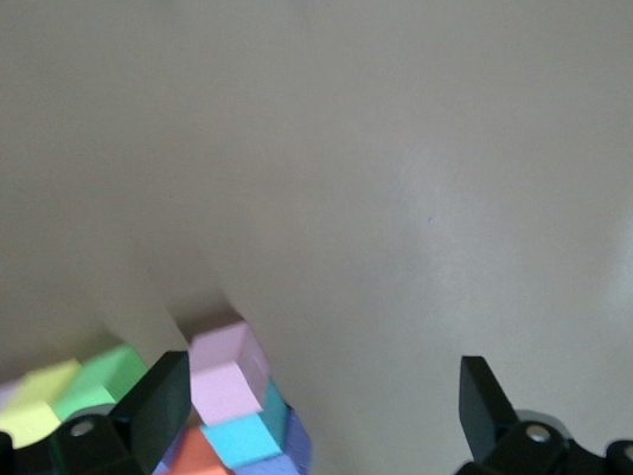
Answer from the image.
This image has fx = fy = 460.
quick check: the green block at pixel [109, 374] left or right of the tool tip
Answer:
left
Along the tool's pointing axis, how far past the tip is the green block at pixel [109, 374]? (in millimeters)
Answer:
272 millimetres
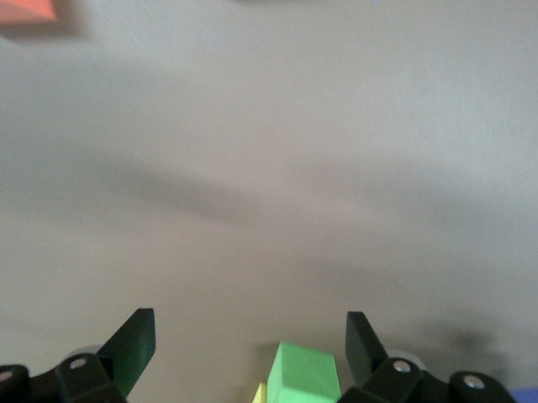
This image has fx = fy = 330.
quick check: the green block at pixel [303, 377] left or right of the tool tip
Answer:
right
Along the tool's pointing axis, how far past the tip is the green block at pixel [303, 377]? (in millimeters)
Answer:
147 millimetres
